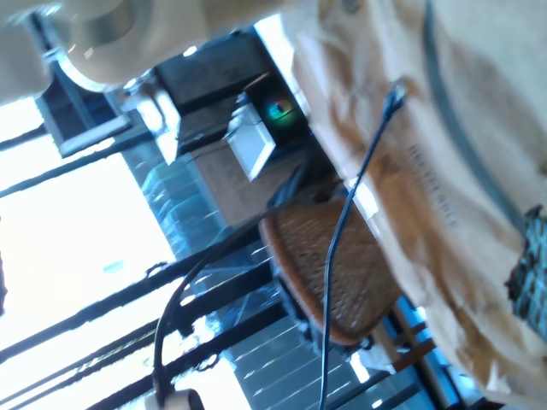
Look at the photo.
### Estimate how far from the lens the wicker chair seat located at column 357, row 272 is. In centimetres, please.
163.6 centimetres

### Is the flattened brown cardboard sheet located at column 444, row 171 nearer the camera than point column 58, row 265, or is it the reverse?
The flattened brown cardboard sheet located at column 444, row 171

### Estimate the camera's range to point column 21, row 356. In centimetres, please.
237.1 centimetres

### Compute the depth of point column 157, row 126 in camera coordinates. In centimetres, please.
220.3 centimetres

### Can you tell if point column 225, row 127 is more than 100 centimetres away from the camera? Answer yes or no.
Yes

